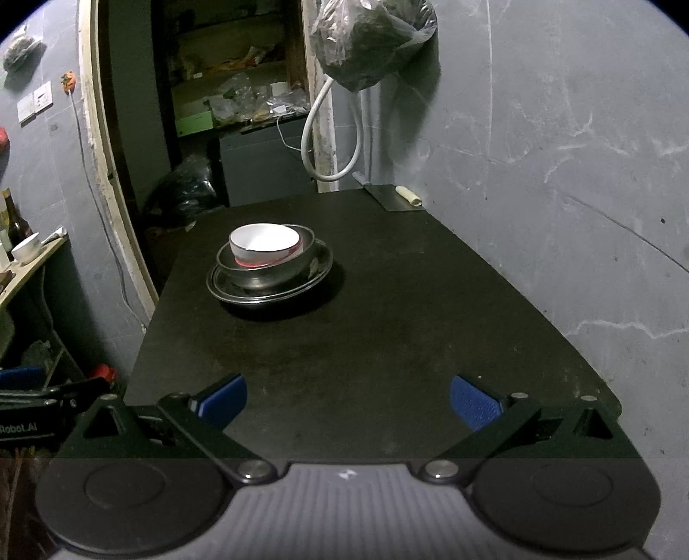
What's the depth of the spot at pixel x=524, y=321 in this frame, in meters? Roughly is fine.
0.32
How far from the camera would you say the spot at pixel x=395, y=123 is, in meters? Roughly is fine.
0.64
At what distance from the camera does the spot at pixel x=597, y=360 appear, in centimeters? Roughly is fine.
25
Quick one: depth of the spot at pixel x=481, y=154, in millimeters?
389
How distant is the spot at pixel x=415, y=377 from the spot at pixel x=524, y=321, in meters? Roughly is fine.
0.15
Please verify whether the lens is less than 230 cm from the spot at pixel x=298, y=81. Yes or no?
yes
